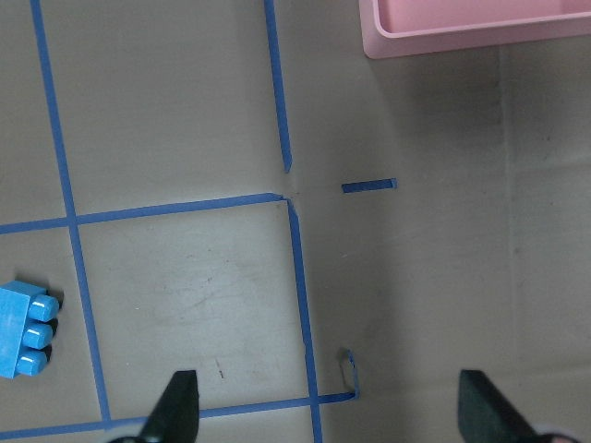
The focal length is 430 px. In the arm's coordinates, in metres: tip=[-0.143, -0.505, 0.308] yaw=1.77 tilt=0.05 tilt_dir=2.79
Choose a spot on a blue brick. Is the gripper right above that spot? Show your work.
Blue brick: at (28, 306)
Going straight down, the gripper lands at: (303, 255)
Gap right in the picture ≈ -0.292 m
Gap up in the picture ≈ -0.045 m
Picture right, in the arm's axes = (cos(yaw), sin(yaw)) = (cos(1.77), sin(1.77)) = (-0.198, 0.980)
Picture up, in the arm's axes = (-sin(yaw), cos(yaw)) = (-0.980, -0.198)
Move = gap right * picture right + gap up * picture up = -0.292 * (-0.198, 0.980) + (-0.045) * (-0.980, -0.198) = (0.102, -0.277) m
Target = tip + move = (-0.143, -0.505) + (0.102, -0.277) = (-0.041, -0.782) m
Distance to move = sqrt(0.102^2 + (-0.277)^2) = 0.295 m
Lined up (within 0.02 m)? 0.295 >= 0.02, so no
